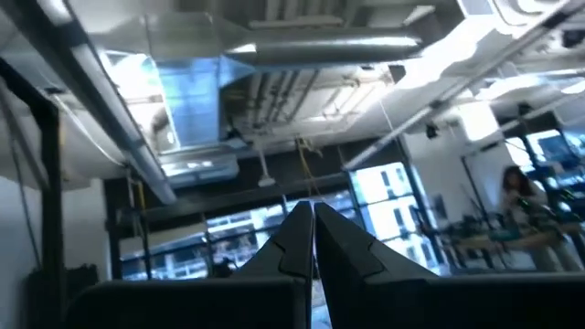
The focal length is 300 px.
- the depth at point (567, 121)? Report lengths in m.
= 3.69
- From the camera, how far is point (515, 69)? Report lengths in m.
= 3.03
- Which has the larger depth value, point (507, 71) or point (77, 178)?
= point (77, 178)
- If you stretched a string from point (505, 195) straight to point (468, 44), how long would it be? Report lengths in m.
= 1.61
